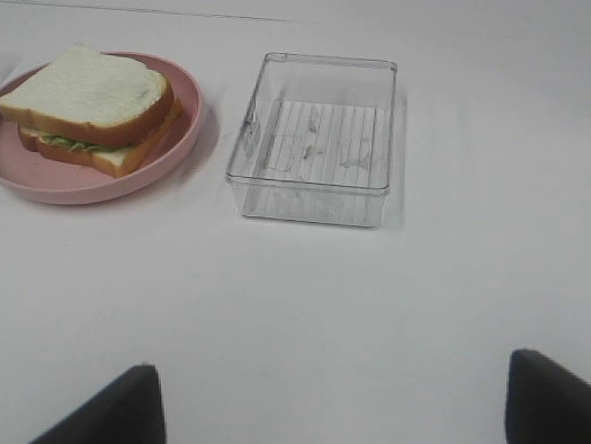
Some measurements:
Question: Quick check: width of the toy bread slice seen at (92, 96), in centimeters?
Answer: Width-wise, the toy bread slice seen at (92, 96) comes in at 12.8 centimeters.

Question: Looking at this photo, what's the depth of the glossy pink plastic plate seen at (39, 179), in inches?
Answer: In this image, the depth of the glossy pink plastic plate seen at (39, 179) is roughly 19.6 inches.

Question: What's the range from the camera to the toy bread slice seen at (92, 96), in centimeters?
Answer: The toy bread slice seen at (92, 96) has a depth from the camera of 49.6 centimeters.

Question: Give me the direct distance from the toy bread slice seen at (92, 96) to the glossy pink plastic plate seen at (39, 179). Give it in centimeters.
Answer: The distance of the toy bread slice seen at (92, 96) from the glossy pink plastic plate seen at (39, 179) is about 8.7 centimeters.

